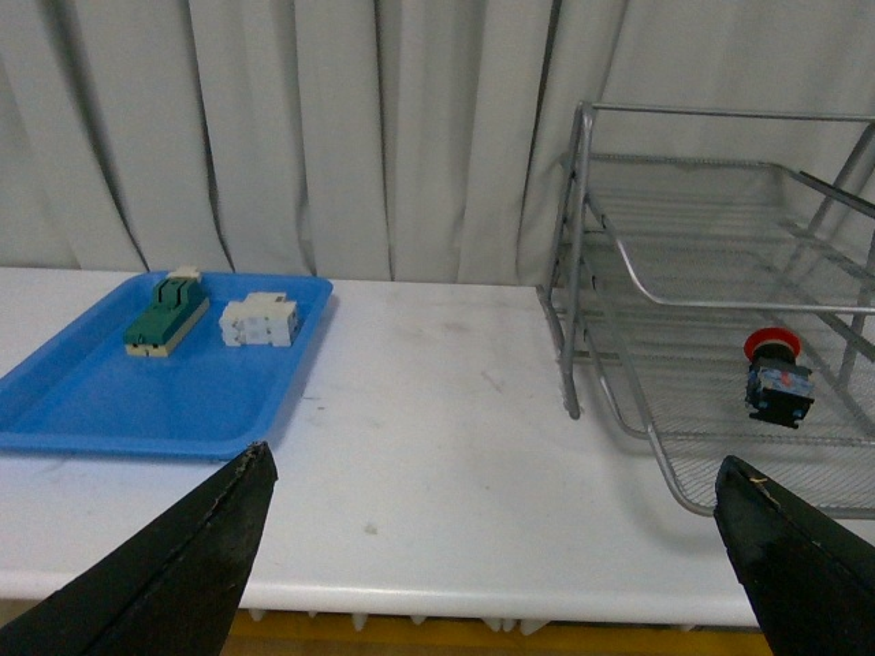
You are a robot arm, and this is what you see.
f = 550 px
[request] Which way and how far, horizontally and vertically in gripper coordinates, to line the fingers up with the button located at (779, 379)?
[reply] Right: 0.228 m, down: 0.143 m.
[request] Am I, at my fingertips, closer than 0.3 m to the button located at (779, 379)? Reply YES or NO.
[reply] NO.
